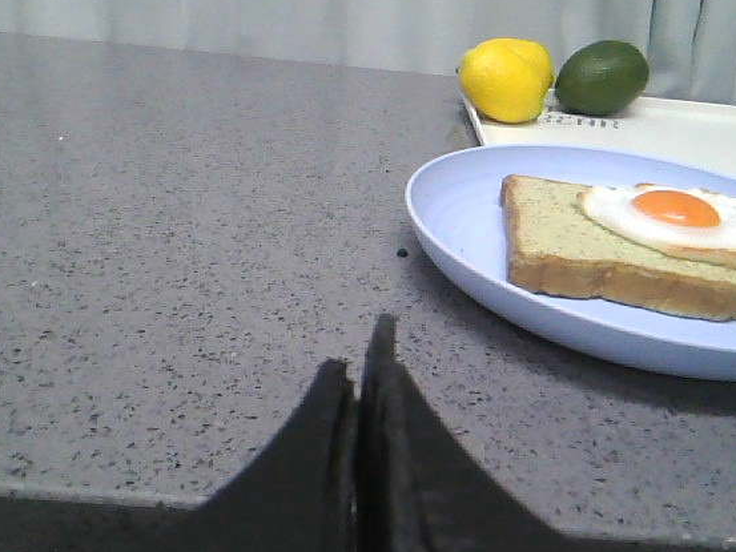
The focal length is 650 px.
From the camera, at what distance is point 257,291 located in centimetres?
29.0

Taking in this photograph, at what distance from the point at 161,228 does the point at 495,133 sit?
0.310m

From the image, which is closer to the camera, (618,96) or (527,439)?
(527,439)

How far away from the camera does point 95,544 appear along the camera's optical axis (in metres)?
0.188

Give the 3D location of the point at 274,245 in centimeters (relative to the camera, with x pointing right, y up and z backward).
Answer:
(-4.8, 1.6, -33.2)

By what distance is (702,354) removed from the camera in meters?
0.226

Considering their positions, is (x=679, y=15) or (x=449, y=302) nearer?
(x=449, y=302)

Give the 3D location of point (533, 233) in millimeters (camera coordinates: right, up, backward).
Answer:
(78, 20, -309)

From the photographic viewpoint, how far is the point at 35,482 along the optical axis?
18.7 cm

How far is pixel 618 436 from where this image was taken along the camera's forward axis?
0.737 ft

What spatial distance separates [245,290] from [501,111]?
34.2 centimetres

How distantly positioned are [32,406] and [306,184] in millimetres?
232

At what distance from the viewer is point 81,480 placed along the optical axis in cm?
18.9

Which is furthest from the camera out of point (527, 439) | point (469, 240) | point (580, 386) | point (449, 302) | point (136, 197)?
point (136, 197)

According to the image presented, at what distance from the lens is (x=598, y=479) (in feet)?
0.676

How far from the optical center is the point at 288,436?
0.091 meters

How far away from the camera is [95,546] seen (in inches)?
7.39

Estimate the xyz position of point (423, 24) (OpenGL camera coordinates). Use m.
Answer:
(0.063, 0.282, -0.727)

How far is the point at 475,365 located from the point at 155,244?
0.169 metres

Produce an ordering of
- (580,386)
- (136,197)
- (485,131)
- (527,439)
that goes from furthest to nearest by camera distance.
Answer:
(485,131) → (136,197) → (580,386) → (527,439)

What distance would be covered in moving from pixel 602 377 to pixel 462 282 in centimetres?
6.6

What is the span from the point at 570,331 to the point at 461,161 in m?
0.169

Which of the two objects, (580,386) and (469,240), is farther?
(469,240)
